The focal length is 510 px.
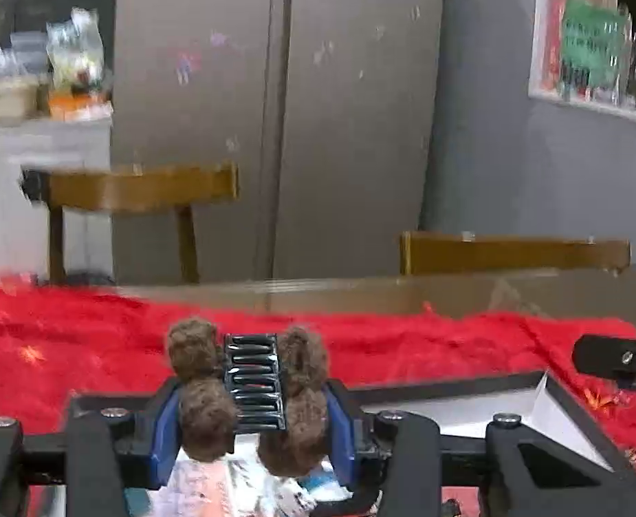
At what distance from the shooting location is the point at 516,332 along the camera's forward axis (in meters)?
0.46

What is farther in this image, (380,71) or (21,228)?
(21,228)

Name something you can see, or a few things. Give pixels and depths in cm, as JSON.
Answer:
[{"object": "tall grey double-door fridge", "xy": [290, 45], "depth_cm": 126.9}, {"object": "bench", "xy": [324, 289], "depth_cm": 55.7}]

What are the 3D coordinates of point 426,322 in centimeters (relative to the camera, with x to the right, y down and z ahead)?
(10.2, 5.9, 47.2)

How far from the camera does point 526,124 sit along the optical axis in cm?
121.9

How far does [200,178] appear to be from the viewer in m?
1.00

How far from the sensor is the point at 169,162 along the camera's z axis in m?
1.28

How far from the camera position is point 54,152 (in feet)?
4.83

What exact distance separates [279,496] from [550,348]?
294 mm

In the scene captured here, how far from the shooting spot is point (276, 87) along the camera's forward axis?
51.31 inches

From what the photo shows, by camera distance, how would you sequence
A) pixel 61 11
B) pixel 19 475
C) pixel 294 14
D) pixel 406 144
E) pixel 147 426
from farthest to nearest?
pixel 61 11 > pixel 406 144 > pixel 294 14 > pixel 147 426 > pixel 19 475

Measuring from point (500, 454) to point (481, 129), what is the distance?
4.682 ft

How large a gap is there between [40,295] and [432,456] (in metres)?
0.44

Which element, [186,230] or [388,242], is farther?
[388,242]

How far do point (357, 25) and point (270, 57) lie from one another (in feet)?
0.85

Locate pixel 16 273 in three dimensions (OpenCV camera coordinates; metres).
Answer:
(-1.040, 0.049, 1.572)

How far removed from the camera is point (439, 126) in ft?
5.10

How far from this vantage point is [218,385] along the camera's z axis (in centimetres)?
13.7
